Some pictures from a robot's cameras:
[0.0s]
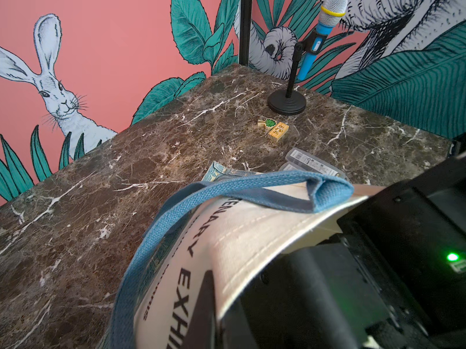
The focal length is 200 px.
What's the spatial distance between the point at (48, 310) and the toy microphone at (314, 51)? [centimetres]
It comes to 75.8 cm.
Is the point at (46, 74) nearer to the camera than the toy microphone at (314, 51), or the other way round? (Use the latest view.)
The closer one is the point at (46, 74).
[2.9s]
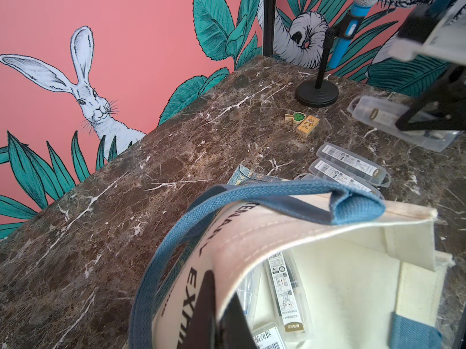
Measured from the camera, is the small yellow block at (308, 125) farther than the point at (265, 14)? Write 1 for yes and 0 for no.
0
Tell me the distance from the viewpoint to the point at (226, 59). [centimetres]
69.8 cm.
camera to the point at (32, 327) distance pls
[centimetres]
Looks like 32.6 cm.
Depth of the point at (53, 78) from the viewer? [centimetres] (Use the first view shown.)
That's 38.8 cm.
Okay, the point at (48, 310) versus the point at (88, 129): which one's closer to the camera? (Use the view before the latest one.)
It's the point at (48, 310).
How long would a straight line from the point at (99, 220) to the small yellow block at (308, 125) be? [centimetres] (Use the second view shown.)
It comes to 56.5 cm.
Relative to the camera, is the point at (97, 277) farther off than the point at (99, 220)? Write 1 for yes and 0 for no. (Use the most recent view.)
0
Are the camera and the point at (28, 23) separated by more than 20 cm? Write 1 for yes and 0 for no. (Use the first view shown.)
1
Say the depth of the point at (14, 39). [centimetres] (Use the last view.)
The camera is 30.7 cm from the point at (14, 39).
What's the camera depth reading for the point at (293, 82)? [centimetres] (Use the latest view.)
The point at (293, 82) sits about 65.5 cm away.
